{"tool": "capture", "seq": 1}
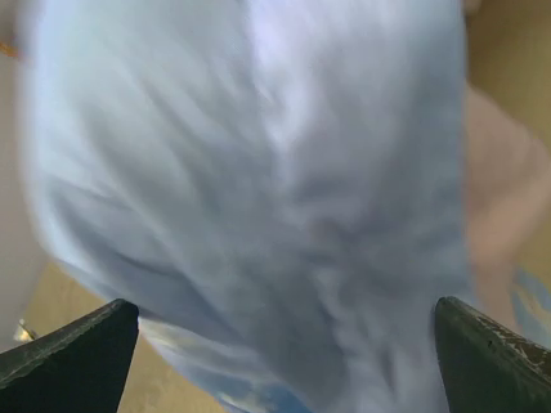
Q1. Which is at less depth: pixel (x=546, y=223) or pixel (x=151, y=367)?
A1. pixel (x=546, y=223)

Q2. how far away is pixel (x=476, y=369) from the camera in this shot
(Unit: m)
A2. 0.108 metres

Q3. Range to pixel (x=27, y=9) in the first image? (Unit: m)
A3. 0.666 metres

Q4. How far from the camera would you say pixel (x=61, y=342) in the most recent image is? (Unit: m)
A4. 0.108 metres

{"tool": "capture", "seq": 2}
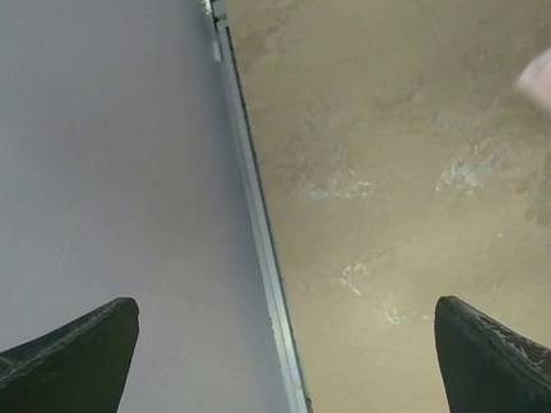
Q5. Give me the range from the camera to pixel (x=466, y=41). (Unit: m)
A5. 0.534 metres

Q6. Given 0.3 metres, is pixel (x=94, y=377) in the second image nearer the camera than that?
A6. yes

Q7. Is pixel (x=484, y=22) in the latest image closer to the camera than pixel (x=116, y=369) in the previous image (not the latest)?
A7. no

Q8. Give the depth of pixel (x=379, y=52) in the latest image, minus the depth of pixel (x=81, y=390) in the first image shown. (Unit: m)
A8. 0.453 metres

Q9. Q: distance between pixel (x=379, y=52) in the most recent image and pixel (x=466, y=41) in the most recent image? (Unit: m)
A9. 0.095 metres

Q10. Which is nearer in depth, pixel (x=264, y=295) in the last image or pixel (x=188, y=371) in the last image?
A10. pixel (x=188, y=371) in the last image

